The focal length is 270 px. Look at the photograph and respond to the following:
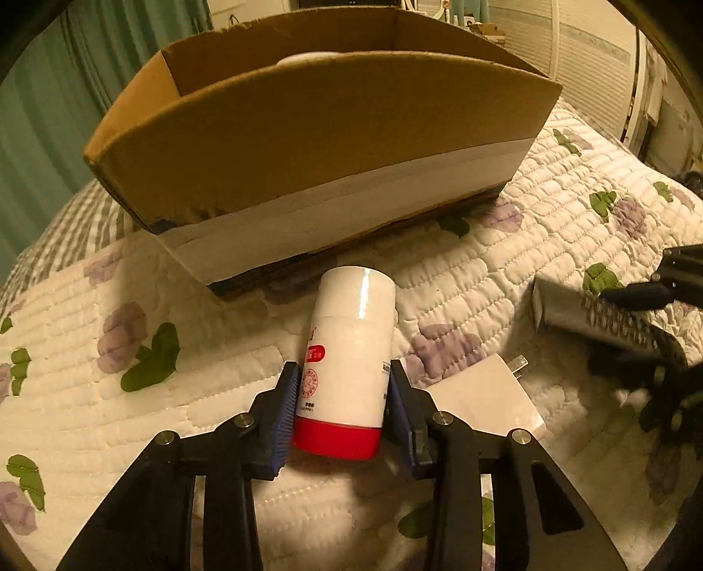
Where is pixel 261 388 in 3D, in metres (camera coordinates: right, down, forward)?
(-0.036, 0.040, 0.116)

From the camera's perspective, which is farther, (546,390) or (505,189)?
(505,189)

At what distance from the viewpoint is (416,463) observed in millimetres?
63

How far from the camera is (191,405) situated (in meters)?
0.110

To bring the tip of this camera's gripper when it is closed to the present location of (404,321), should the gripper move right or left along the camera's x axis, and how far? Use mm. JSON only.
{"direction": "right", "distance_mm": 31}

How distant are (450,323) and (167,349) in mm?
148

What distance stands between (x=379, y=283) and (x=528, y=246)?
0.111 metres

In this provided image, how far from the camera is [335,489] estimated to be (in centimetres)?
9.2

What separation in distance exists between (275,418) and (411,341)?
2.89 inches

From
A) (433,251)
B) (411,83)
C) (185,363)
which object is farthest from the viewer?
(433,251)

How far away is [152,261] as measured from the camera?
0.480 feet

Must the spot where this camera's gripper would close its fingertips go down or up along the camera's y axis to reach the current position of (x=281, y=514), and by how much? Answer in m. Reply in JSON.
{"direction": "down", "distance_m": 0.054}

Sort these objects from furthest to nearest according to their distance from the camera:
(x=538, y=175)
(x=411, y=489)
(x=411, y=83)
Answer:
(x=538, y=175) → (x=411, y=489) → (x=411, y=83)

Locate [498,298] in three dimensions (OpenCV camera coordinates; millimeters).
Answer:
(85, -2, 129)

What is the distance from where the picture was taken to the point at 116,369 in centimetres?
11.4

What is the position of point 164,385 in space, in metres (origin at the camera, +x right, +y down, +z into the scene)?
(-0.091, 0.044, 0.113)

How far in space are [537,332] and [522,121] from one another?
10.6 cm

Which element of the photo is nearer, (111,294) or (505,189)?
(111,294)

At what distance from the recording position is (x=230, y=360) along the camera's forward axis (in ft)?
0.401

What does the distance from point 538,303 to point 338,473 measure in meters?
0.130

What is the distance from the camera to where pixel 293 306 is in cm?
13.6

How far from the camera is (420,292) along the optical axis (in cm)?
13.6

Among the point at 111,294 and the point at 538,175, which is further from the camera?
the point at 538,175

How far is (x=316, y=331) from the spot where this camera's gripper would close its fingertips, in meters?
0.034

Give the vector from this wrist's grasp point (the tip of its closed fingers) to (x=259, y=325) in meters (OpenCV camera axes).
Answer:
(-0.041, -0.023, 0.001)

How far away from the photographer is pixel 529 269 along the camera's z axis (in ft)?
0.434

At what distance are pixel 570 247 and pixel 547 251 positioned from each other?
0.92 inches
